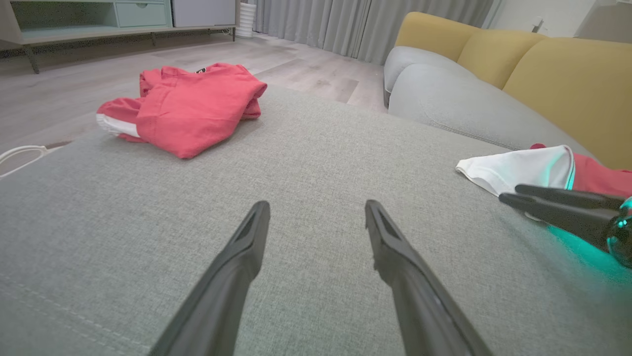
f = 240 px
Range to the sleeve located at 524,167 (cm)?
approx. 25.7 cm
Can you tell how far point 501,209 is from the camera (cm)?
approx. 24.7 cm
Is point 349,18 less than 600 cm out from the lens?
yes
Please report how much more distance separates the camera from point 536,40 than from point 209,95. Give it in cm.
approx. 99.6 cm
What's the depth of point 523,227 in this frame (cm)?
approx. 23.2 cm
How far away does point 210,73 sit from the point where this was shot (cm)?
approx. 29.4 cm
In this picture, how far from the camera is point 388,77 (cm)?
approx. 182.3 cm
In three-dimensional space, how far apart are point 349,18 and the sleeve located at 524,167 (cm)?
approx. 363.2 cm
